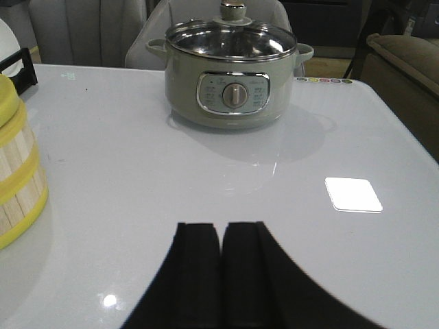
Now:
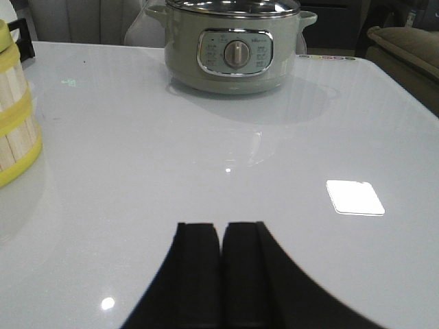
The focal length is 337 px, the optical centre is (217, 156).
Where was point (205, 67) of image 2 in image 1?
[204, 106]
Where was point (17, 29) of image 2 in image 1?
[20, 60]
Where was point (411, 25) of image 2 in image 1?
[410, 31]
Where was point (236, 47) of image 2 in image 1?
[234, 89]
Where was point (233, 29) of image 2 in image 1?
[231, 73]
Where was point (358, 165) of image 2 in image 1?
[350, 212]
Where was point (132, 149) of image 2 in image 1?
[134, 195]
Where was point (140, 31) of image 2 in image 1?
[141, 51]
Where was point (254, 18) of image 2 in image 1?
[252, 61]
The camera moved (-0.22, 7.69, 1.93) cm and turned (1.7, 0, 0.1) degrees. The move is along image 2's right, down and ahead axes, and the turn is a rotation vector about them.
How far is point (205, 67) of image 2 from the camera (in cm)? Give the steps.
Same point in image 1: (204, 106)
Lens distortion: small
Without the rotation = (204, 106) rotated by (-1.7, 0, -0.1) degrees = (204, 116)
Parallax in y = 116 - 67 = 49 px
Pixels from centre = 116 - 156 = -40 px
Depth = (focal length · move down - pixels from centre · move ahead) / parallax = (337 · 7.69 - (-40) · 1.93) / 49 = (2591.53 - (-77.2)) / 49 = 2668.73 / 49 = 54.5 cm
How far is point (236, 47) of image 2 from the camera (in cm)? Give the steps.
Same point in image 1: (234, 89)
Lens distortion: small
Without the rotation = (234, 89) rotated by (-1.7, 0, -0.1) degrees = (234, 99)
Parallax in y = 99 - 47 = 52 px
Pixels from centre = 99 - 156 = -57 px
Depth = (focal length · move down - pixels from centre · move ahead) / parallax = (337 · 7.69 - (-57) · 1.93) / 52 = (2591.53 - (-110.01)) / 52 = 2701.54 / 52 = 52.0 cm
